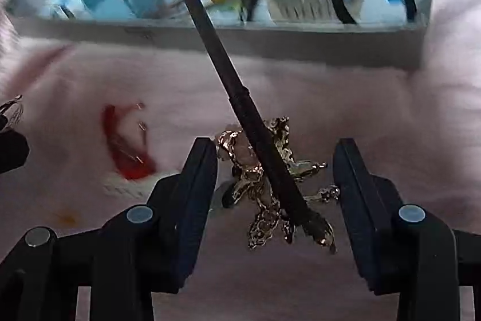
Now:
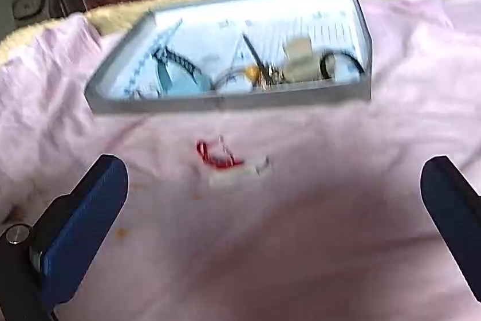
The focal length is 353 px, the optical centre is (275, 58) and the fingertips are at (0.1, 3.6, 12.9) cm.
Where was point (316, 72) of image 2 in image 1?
out of view
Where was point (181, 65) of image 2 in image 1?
out of view
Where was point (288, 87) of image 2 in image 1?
[271, 22]
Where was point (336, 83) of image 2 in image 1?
[360, 28]
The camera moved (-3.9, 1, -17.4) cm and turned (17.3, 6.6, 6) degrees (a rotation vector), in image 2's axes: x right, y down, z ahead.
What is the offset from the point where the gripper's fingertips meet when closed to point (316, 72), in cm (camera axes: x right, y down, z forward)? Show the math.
In image 1: out of view, so can't triangulate
Depth: about 37.1 cm
Right of the camera = (x - centre x) * depth / focal length = (316 - 275) * 37.1 / 353 = 4.3 cm
Down from the camera = (y - centre y) * depth / focal length = (72 - 58) * 37.1 / 353 = 1.5 cm
Offset = (right, down, depth) - fingertips = (4.3, 1.5, 37.1) - (0.1, 3.6, 12.9) = (4.2, -2.1, 24.2) cm
Is that point where the fingertips would close? no
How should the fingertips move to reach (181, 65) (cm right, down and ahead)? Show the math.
In image 1: out of view, so can't triangulate
Depth: about 37.4 cm
Right of the camera: about -10.2 cm
Down from the camera: about 0.8 cm
Offset = (right, down, depth) - fingertips = (-10.2, 0.8, 37.4) - (0.1, 3.6, 12.9) = (-10.3, -2.8, 24.5) cm
Is that point where the fingertips would close? no
